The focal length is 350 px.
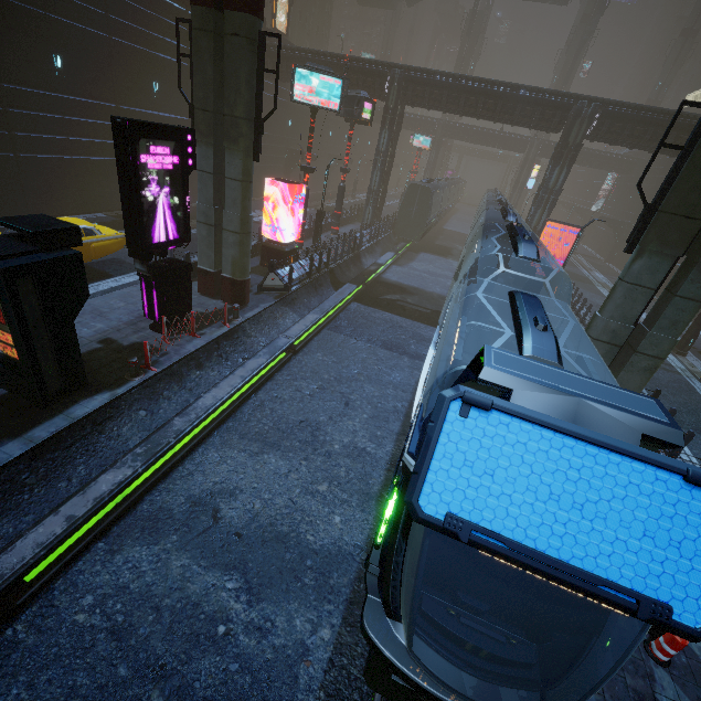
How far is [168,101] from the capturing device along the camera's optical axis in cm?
2398

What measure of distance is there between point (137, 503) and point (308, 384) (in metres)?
6.25

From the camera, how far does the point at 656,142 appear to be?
23591 millimetres

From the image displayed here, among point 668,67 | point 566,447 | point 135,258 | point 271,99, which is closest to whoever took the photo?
point 566,447

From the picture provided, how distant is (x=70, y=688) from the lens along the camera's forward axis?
5264 millimetres

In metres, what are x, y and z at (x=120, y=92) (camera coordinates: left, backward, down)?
(13.62, -20.93, -15.32)

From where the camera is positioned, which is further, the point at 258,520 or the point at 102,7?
the point at 102,7

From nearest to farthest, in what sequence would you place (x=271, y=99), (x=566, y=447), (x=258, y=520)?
(x=566, y=447) → (x=258, y=520) → (x=271, y=99)

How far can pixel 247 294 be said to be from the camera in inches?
571

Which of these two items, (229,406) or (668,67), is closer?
(229,406)

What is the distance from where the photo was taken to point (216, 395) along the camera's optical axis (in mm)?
10234

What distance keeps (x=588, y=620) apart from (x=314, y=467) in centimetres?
678

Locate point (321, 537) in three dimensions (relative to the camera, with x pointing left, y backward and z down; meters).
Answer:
(0.65, -7.98, 4.21)

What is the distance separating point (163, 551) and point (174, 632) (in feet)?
4.94

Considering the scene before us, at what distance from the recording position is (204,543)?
738 cm

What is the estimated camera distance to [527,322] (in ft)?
19.0

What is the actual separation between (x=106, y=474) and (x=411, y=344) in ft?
42.0

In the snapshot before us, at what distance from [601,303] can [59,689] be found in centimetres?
3243

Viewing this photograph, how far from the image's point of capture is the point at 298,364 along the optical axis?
45.0 feet

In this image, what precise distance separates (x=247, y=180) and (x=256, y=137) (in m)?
1.36

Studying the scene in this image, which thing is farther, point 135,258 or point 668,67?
point 668,67

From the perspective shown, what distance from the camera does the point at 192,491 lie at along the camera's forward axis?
832 cm

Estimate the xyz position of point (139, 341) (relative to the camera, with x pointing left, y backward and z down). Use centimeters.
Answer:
(667, -1117, -28)
